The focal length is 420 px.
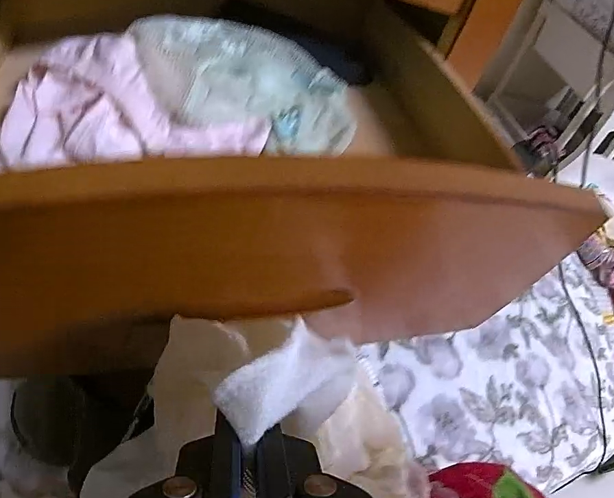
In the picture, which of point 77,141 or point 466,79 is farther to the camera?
point 466,79

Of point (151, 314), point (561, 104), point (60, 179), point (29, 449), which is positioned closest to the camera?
point (60, 179)

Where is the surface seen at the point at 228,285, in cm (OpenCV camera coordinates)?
(-3.1, 1.4, 16.2)

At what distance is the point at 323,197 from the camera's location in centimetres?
13.1

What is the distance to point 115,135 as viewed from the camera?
212 millimetres

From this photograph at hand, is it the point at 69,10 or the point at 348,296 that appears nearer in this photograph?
the point at 348,296

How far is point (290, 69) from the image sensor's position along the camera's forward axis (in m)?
0.296

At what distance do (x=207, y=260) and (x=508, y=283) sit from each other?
0.187 m

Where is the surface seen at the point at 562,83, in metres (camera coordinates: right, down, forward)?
(0.657, -0.428, 0.866)

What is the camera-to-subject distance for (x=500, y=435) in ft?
1.296

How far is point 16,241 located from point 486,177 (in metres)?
0.171

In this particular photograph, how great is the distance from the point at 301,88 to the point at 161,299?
20.3cm

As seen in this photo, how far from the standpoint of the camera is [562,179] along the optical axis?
0.683 meters

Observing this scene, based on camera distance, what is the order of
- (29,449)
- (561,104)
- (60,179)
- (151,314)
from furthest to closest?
(561,104) → (29,449) → (151,314) → (60,179)

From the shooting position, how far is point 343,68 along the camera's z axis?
0.350 meters

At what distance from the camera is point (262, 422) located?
0.093 m

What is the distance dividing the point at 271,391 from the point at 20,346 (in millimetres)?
139

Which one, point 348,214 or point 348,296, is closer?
point 348,214

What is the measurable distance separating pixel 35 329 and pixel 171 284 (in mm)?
69

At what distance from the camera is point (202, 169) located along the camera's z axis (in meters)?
0.118

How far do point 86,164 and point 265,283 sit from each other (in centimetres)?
8.5

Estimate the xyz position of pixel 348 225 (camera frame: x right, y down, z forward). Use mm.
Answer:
(14, -8, 147)

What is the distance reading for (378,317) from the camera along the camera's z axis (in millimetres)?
233
